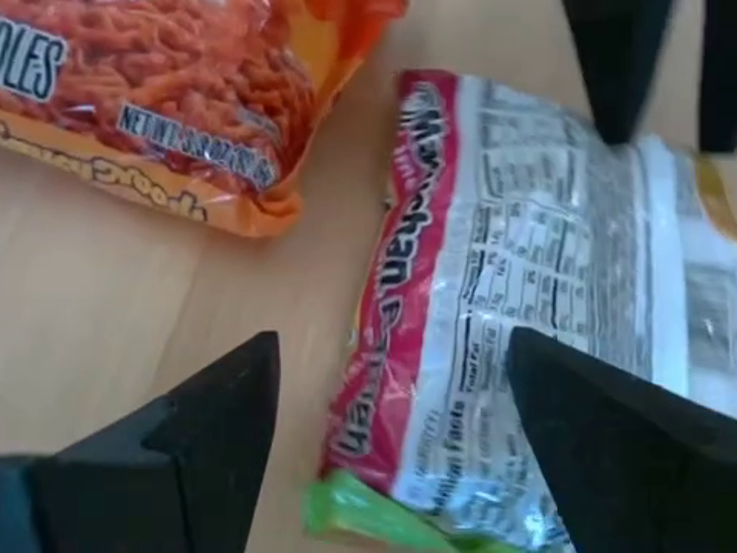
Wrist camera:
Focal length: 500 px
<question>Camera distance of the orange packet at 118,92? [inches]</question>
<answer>Around 4.2 inches.</answer>
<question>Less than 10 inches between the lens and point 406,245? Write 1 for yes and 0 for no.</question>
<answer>1</answer>
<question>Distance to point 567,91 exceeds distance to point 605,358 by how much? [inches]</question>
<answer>by 2.6 inches</answer>
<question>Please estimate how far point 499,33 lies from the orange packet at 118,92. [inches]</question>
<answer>Around 5.4 inches, point to point.</answer>
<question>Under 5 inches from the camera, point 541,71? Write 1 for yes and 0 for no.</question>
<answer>0</answer>
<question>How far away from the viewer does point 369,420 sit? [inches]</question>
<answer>4.2 inches or so.</answer>
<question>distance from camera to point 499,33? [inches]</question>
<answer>Its depth is about 7.2 inches.</answer>
